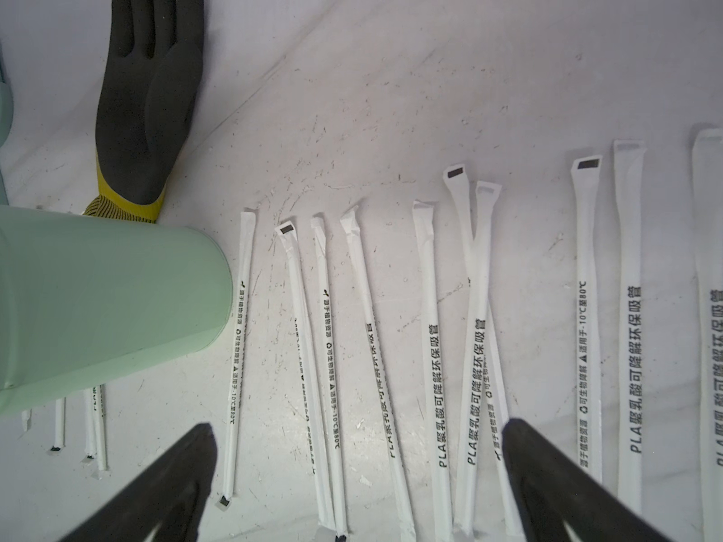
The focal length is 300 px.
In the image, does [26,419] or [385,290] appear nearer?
[385,290]

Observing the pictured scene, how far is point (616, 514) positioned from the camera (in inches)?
2.45

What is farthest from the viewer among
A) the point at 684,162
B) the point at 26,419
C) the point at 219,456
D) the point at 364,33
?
the point at 26,419

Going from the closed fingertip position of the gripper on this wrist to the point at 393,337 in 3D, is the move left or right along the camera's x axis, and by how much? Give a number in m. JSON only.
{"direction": "right", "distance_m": 0.024}

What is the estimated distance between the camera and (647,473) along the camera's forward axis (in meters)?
0.18

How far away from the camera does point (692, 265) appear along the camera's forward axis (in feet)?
0.58

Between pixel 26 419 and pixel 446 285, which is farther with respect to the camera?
pixel 26 419

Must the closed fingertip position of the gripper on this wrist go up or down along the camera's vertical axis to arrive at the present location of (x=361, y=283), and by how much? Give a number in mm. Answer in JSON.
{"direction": "up", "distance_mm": 40}

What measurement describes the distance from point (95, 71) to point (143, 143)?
4.46 inches

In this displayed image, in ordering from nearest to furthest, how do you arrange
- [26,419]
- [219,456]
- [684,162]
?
[684,162]
[219,456]
[26,419]

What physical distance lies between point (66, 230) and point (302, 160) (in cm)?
14.9

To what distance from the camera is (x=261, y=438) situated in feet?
0.83

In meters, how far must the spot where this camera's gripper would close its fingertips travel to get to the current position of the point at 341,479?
0.17

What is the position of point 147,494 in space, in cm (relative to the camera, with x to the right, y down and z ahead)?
(-4.8, 4.6, 6.7)

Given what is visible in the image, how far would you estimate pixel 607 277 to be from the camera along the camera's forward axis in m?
0.19

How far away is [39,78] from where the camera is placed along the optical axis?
0.32 metres

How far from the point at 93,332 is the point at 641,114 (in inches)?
12.88

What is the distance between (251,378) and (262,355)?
22 mm

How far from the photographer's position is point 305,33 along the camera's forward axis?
0.771 feet

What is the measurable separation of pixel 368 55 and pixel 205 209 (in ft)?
0.58

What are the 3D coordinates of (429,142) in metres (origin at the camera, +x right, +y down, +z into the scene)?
(0.048, -0.084, 0.212)

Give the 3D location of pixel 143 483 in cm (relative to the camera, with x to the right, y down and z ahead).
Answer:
(-5.0, 4.6, 7.0)

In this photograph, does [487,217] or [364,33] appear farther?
[364,33]

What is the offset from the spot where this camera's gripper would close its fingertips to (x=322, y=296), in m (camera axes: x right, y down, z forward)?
(-0.028, -0.031, 0.135)

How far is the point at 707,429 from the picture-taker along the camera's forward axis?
0.17 m

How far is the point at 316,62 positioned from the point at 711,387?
0.32 meters

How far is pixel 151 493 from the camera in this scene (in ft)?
0.22
